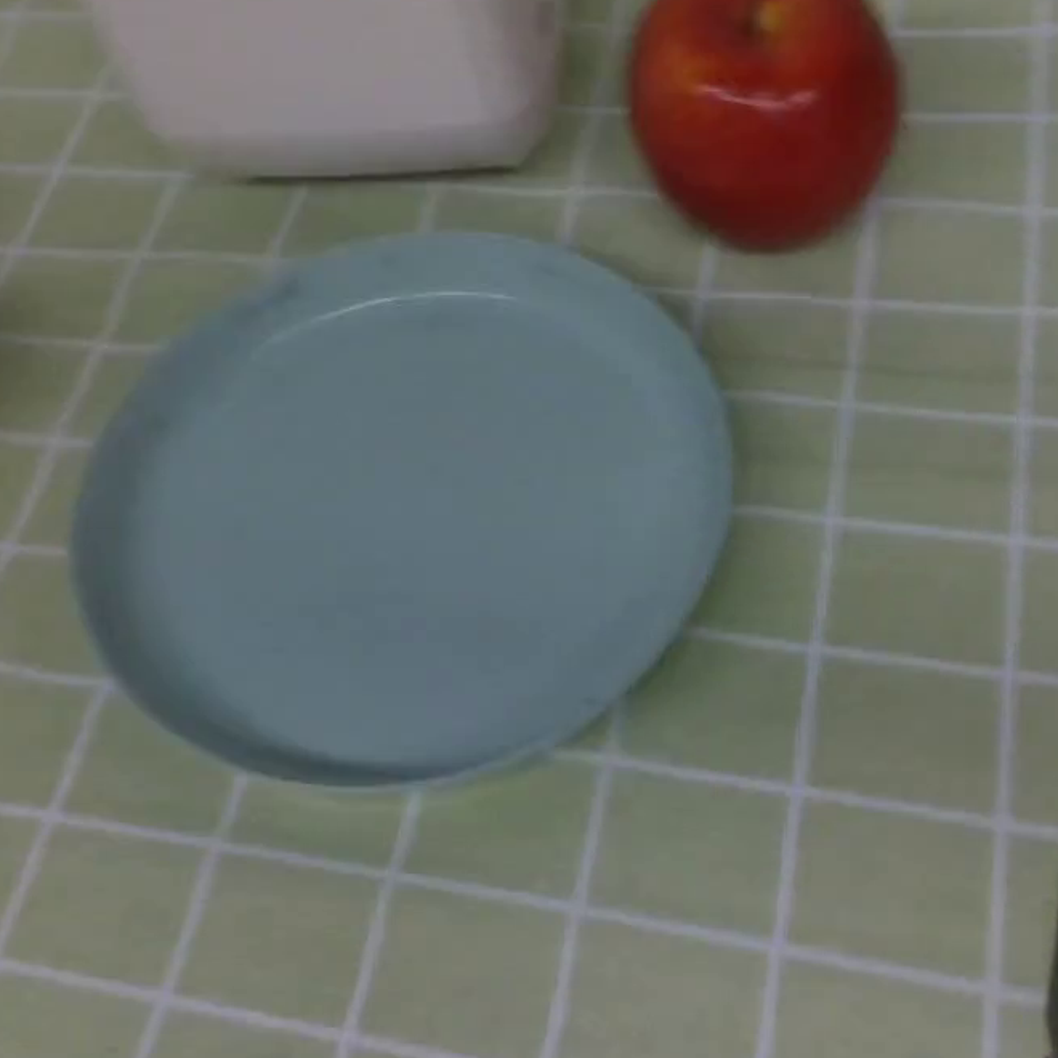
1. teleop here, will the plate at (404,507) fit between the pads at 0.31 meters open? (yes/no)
Yes
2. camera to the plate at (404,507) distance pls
Around 0.418 meters
